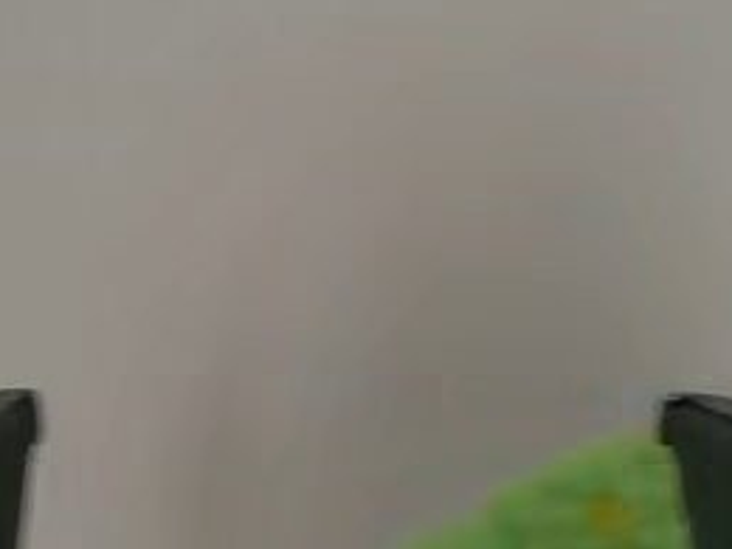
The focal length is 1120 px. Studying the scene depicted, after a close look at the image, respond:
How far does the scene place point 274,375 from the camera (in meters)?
0.203

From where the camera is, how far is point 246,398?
0.665 feet

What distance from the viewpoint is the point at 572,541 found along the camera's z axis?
0.478 feet

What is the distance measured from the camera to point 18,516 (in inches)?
3.98
